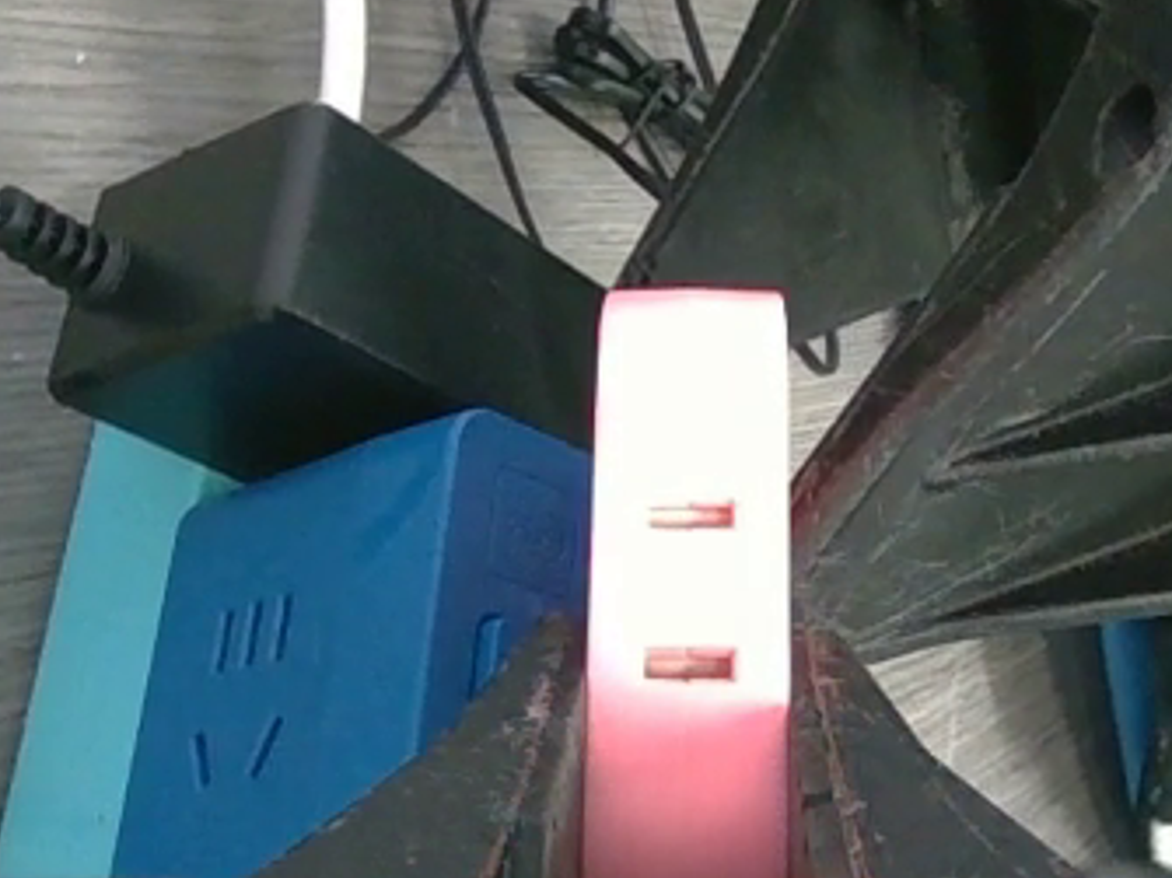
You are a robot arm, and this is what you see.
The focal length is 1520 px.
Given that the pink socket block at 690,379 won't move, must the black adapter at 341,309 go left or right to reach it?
right
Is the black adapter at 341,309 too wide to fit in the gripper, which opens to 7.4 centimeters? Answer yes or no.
no
